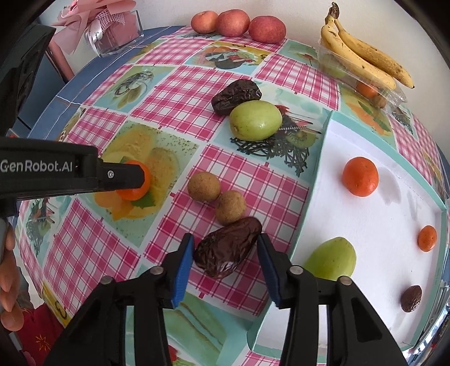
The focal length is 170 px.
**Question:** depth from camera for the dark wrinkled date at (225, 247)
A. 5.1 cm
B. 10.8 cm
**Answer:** B

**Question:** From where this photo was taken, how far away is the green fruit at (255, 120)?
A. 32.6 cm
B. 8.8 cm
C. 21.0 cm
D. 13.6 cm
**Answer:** D

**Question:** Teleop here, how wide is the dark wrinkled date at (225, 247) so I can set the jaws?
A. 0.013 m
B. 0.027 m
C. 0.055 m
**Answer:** B

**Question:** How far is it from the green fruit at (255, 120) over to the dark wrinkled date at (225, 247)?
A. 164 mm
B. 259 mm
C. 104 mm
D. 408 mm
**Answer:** C

